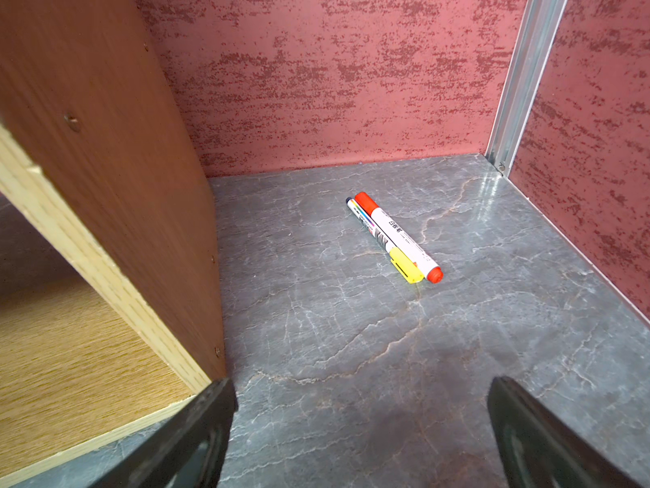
Determine whether the red-capped marker is within 40 centimetres of the end-effector fingertips.
Yes.
